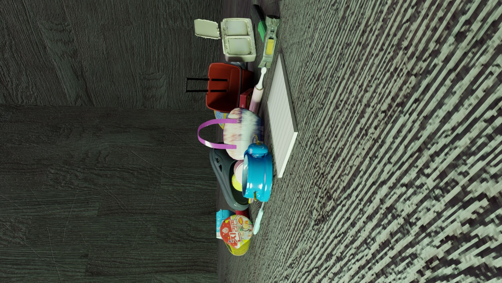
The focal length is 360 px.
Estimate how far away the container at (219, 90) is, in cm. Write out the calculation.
Opposite edges: (185, 87), (251, 87)
Actual size: about 19.6 cm
Size in pixels = 251 - 185 = 66 px
Distance = focal length * actual size / size in pixels = 360 * 19.6 / 66 = 106.9 cm
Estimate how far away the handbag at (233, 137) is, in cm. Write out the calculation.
Opposite edges: (200, 124), (248, 147)
Actual size: about 13.9 cm
Size in pixels = sqrt((248 - 200)^2 + (147 - 124)^2) = 53 px
Distance = focal length * actual size / size in pixels = 360 * 13.9 / 53 = 94.4 cm
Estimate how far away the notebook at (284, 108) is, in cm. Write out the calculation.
Opposite edges: (281, 54), (278, 177)
Actual size: about 24.9 cm
Size in pixels = sqrt((281 - 278)^2 + (177 - 54)^2) = 123 px
Distance = focal length * actual size / size in pixels = 360 * 24.9 / 123 = 72.9 cm
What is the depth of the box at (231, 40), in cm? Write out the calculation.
Opposite edges: (194, 33), (254, 33)
Actual size: about 17.7 cm
Size in pixels = 254 - 194 = 60 px
Distance = focal length * actual size / size in pixels = 360 * 17.7 / 60 = 106.2 cm
